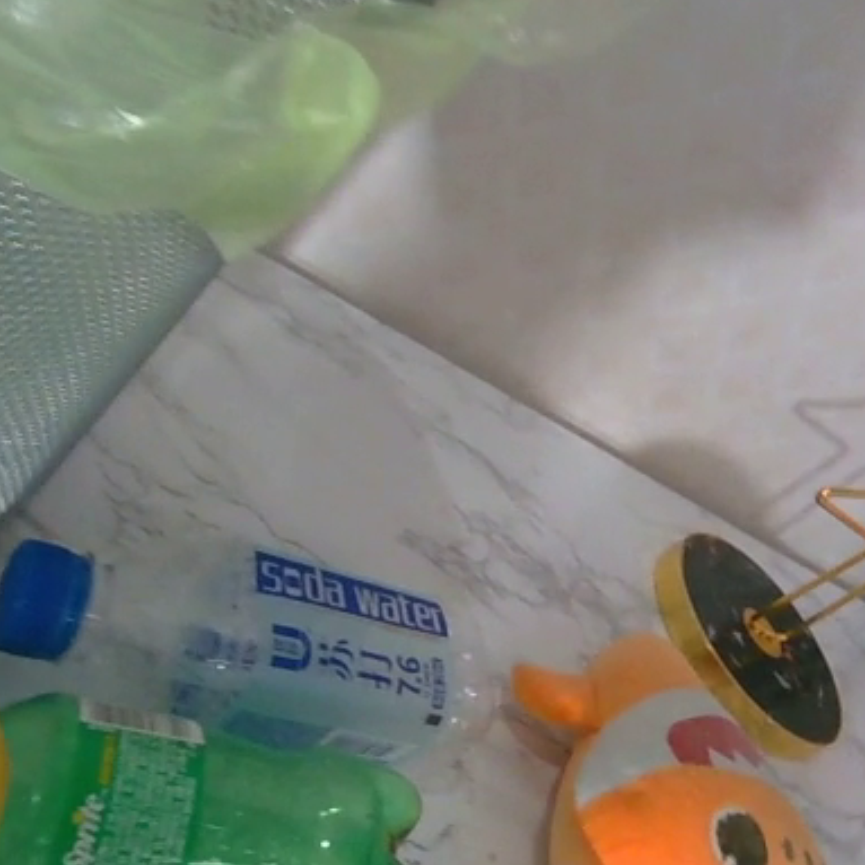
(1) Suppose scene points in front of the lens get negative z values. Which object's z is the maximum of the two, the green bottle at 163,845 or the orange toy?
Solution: The green bottle
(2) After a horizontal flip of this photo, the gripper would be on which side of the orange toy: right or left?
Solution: Right
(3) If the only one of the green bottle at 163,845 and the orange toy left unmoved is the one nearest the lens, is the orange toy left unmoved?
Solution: No
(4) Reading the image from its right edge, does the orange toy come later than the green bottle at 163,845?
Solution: No
